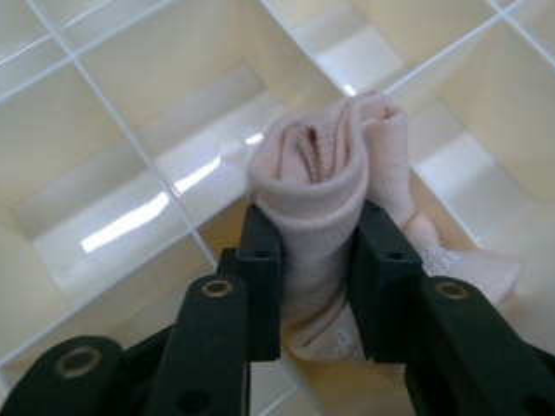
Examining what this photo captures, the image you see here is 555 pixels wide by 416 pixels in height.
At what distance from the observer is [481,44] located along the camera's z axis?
126 millimetres

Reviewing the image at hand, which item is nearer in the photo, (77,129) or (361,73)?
(77,129)

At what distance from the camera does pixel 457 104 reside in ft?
0.505

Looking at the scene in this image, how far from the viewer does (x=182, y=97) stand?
15.6cm

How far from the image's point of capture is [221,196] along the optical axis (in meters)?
0.148

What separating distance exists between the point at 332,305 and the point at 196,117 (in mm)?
98

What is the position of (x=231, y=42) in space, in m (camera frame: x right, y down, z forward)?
(-0.018, -0.064, 0.146)

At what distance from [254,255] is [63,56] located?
0.459 feet

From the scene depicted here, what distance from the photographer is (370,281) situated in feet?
0.265

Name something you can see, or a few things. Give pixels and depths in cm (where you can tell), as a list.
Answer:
- rolled pale pink sock (325, 163)
- cream divided box (82, 78): 11.6 cm

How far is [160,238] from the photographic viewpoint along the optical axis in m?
0.143

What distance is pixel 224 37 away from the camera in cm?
14.1

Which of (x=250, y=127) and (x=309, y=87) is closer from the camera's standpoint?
(x=309, y=87)

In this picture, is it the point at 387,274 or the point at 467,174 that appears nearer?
the point at 387,274

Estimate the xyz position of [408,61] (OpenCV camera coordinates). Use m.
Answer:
(0.056, -0.063, 0.162)

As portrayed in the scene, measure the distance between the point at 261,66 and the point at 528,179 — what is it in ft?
0.375

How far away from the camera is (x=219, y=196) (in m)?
0.148
